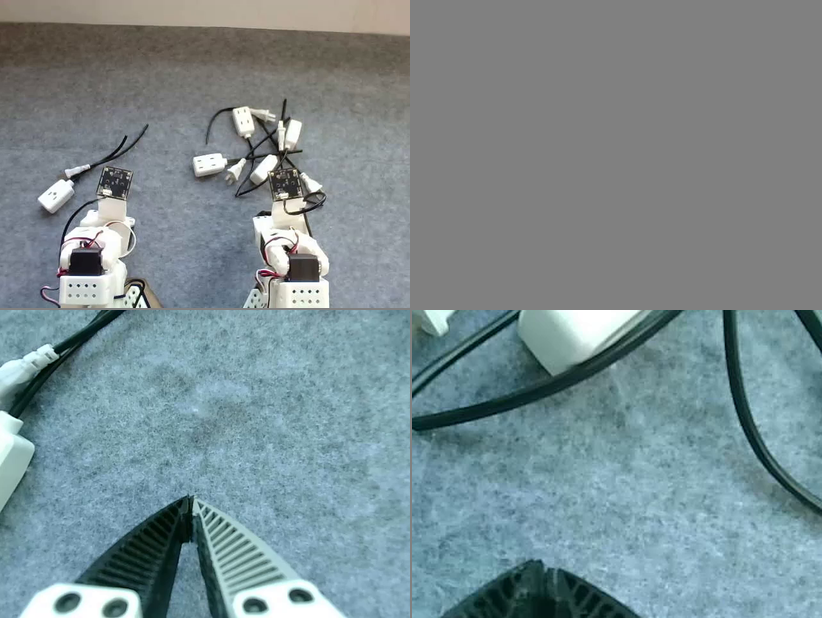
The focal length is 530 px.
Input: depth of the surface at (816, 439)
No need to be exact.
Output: 16 cm
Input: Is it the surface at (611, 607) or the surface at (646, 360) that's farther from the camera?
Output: The surface at (646, 360)
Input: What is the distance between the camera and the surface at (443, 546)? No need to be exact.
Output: 14 cm
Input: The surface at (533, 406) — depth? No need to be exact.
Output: 15 cm
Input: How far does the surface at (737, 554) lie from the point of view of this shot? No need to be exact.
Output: 15 cm
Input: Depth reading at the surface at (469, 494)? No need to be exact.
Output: 14 cm
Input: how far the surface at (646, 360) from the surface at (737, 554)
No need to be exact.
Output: 6 cm
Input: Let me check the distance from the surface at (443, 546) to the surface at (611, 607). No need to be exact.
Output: 6 cm
